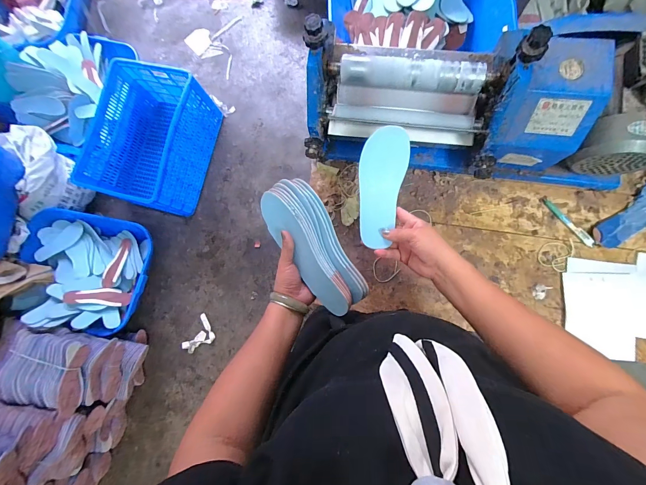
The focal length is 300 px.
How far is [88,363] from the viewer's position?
114.8cm

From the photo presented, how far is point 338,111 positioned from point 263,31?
1.347 m

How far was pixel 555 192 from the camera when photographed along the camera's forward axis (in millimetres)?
663

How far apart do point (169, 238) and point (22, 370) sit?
0.713 meters

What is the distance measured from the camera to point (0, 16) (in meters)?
1.703

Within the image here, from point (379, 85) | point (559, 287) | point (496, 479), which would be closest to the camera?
point (496, 479)

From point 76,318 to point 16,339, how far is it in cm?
20.5

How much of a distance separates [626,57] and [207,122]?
144.9cm

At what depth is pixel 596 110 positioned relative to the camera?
0.489 meters

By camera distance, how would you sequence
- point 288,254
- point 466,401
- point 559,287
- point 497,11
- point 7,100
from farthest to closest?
point 7,100 > point 497,11 > point 559,287 > point 288,254 > point 466,401

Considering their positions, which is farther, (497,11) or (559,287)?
(497,11)

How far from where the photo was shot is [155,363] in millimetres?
1447

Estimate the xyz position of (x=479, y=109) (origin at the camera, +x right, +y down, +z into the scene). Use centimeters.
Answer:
(31.5, -26.9, 59.9)

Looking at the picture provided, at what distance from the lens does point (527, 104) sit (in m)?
0.496

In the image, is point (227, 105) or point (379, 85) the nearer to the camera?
point (379, 85)

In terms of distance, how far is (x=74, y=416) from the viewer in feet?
3.622

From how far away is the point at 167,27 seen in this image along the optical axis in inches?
64.42

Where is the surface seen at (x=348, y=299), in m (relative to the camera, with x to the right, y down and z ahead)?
(0.040, 0.089, 0.464)

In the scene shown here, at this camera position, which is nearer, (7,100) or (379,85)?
(379,85)

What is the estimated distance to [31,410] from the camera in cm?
105.2

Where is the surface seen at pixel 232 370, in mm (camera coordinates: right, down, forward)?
(-121, 171, 396)

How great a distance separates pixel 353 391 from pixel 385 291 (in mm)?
503

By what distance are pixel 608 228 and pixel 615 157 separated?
192 mm
